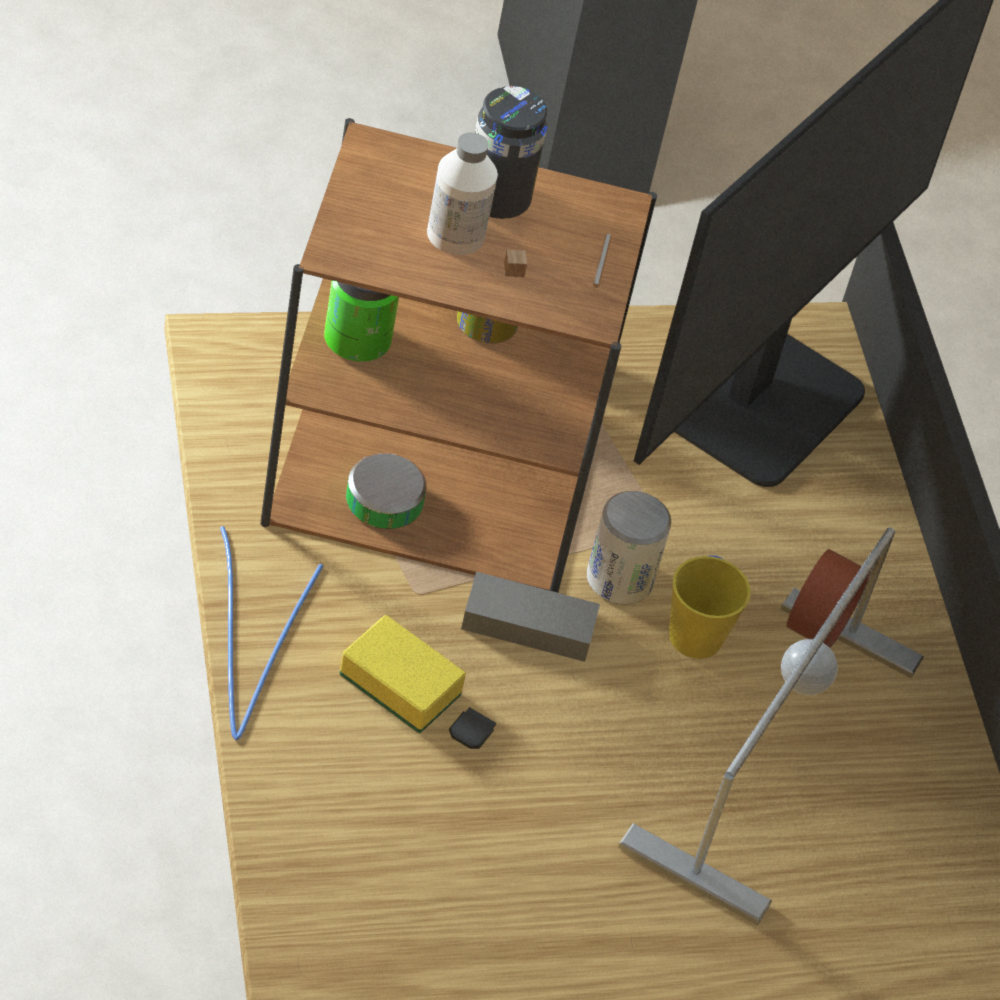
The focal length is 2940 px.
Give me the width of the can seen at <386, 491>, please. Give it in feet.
0.3 ft
